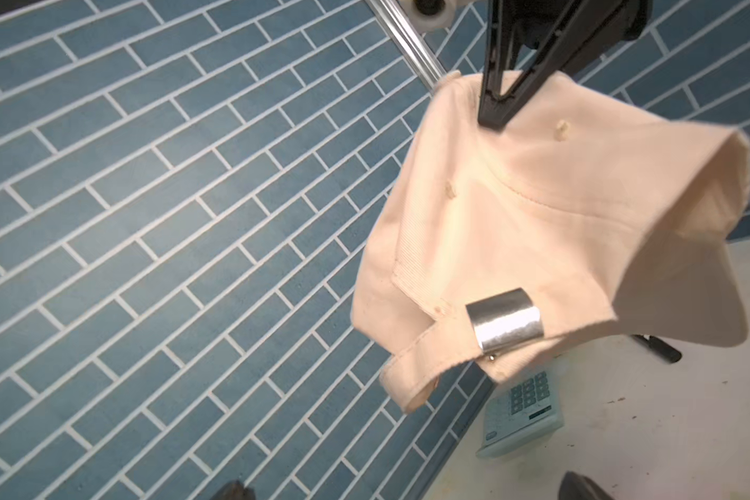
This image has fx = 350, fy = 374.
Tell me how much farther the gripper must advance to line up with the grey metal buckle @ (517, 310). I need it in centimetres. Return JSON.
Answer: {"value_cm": 5.7}
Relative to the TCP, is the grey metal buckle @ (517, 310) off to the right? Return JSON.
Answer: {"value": true}
